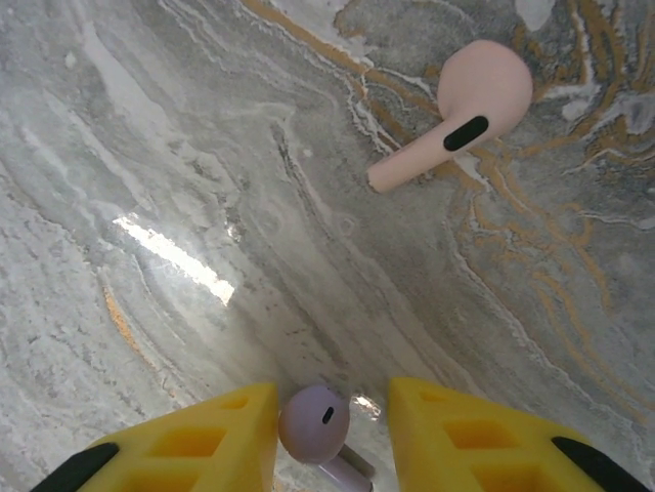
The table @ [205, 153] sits 3.3 inches from the camera.
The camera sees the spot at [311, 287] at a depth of 3.5 inches.
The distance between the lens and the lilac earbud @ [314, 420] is 3.4 inches.
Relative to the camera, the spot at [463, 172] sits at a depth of 3.2 inches.
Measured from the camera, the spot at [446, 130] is 2.7 inches away.
